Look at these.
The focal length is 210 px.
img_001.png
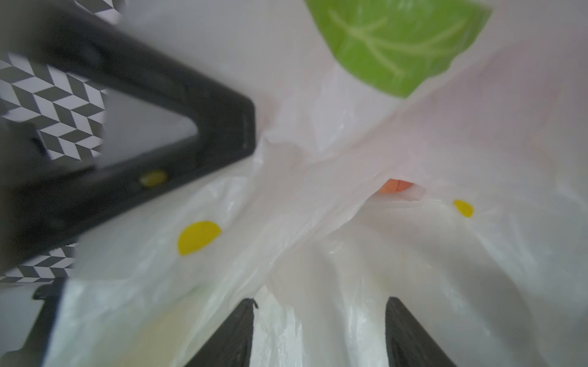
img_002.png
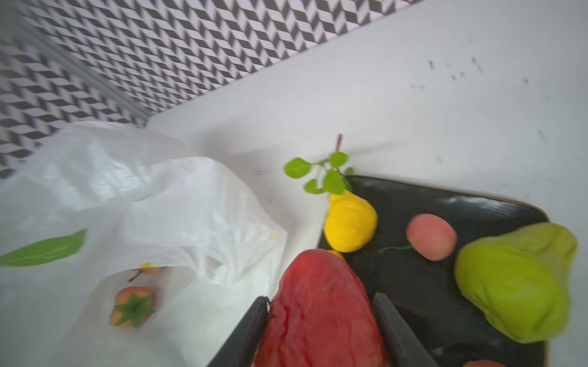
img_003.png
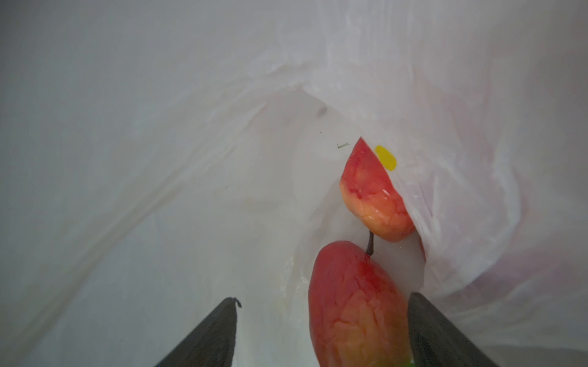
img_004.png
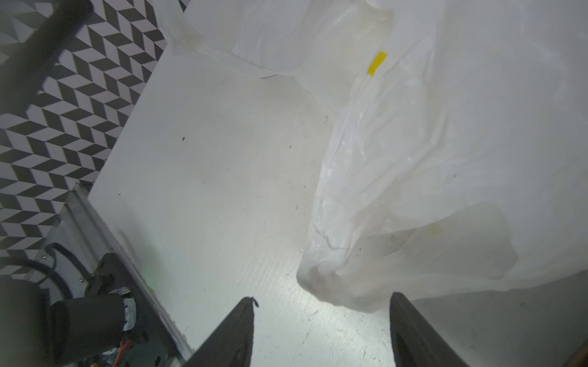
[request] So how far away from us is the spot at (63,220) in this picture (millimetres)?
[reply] 374 mm
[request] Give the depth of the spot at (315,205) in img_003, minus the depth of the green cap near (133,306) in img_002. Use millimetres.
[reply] -134 mm
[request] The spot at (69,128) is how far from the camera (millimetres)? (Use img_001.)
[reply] 425 mm
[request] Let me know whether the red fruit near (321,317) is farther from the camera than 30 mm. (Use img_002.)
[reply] yes
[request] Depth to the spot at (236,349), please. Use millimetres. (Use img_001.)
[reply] 72 mm
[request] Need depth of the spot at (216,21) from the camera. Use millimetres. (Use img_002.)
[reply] 444 mm
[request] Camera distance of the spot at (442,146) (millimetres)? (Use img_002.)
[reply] 245 mm
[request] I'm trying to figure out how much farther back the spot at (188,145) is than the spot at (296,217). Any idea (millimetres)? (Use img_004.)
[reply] 87 mm
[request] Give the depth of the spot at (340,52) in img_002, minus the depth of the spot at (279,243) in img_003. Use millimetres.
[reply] 218 mm
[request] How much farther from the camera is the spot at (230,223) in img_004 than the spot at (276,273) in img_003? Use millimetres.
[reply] 59 mm
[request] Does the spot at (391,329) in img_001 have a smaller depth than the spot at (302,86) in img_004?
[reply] yes
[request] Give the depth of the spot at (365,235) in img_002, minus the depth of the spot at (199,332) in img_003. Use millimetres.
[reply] 128 mm
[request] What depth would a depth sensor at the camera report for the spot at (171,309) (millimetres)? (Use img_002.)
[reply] 307 mm
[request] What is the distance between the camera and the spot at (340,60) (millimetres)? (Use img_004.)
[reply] 224 mm
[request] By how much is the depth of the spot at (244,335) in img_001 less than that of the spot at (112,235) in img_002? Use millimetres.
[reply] 153 mm
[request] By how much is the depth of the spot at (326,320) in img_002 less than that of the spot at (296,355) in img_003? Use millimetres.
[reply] 77 mm
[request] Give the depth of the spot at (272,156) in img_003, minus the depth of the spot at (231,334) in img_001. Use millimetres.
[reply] 152 mm
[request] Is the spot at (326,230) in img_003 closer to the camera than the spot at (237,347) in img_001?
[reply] no
